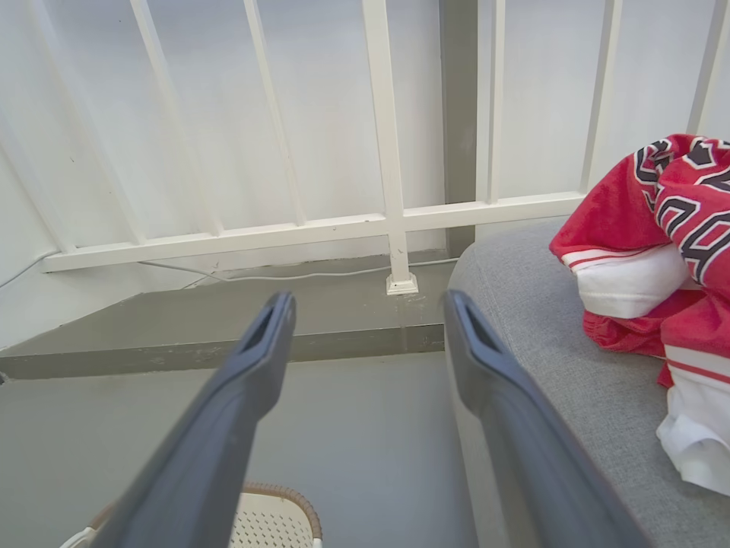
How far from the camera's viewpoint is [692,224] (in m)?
0.217

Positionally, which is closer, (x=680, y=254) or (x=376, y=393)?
(x=680, y=254)

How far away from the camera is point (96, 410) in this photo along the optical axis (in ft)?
2.477

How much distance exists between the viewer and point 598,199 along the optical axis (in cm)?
27.9

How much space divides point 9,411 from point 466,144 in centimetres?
120.9

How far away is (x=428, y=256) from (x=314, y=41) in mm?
586

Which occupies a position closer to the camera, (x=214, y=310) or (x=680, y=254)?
(x=680, y=254)

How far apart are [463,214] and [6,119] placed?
95.6cm

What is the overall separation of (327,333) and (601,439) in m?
0.576

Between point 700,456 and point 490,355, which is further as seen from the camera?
point 700,456

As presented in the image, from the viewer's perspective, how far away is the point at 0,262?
2.584 feet

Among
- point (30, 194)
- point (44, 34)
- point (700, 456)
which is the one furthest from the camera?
point (30, 194)

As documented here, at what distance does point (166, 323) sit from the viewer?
87.1cm

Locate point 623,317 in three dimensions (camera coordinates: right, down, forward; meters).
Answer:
(0.173, 0.029, 0.249)

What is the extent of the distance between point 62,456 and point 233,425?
2.854 feet

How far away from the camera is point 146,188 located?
992 millimetres

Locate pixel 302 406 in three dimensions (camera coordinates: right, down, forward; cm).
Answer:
(-11.8, 25.1, 69.7)

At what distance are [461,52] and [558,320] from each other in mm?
683

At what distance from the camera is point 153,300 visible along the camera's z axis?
982mm

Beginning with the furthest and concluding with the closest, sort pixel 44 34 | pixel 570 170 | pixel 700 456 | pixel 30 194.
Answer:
pixel 570 170
pixel 30 194
pixel 44 34
pixel 700 456

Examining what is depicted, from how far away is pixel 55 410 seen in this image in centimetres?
77.2

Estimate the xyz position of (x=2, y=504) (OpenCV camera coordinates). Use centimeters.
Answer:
(-63.0, 40.1, 59.3)

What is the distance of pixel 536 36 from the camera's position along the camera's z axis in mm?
791
